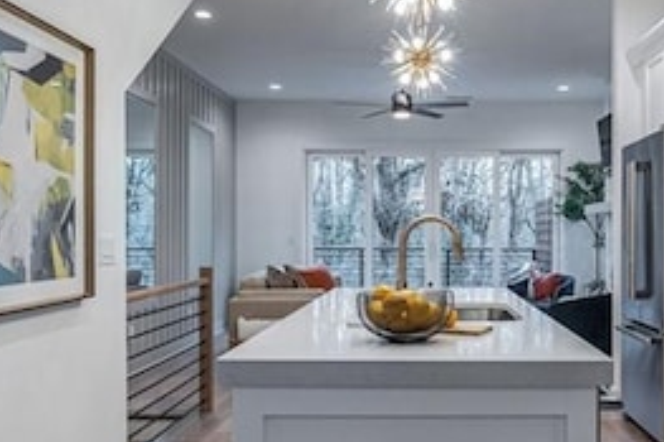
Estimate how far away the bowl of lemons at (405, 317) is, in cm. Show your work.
Edge pixels: (357, 313), (455, 313)
Real span ≈ 25.9 cm
Apparent span = 455 - 357 = 98 px
Focal length ≈ 870 px
Distance = focal length × real span / apparent span = 870 × 25.9 / 98 = 229.9 cm
